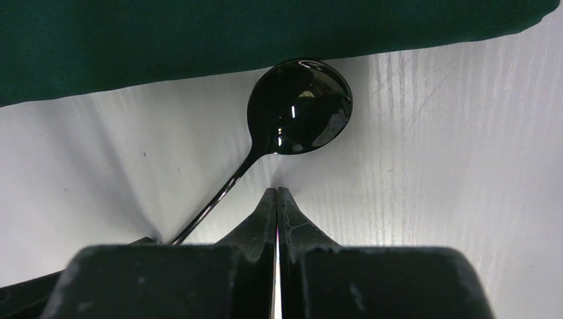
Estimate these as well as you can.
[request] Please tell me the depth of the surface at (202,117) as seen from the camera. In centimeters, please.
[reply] 14.0 cm
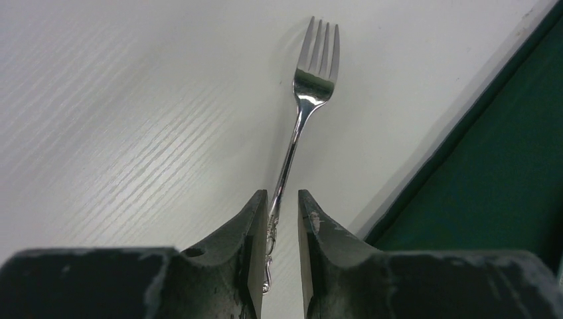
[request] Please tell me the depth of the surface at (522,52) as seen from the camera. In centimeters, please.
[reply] 22.7 cm
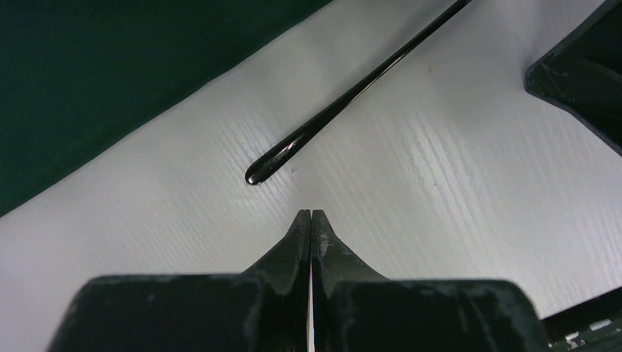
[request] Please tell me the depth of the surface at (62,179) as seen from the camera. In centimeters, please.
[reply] 16.9 cm
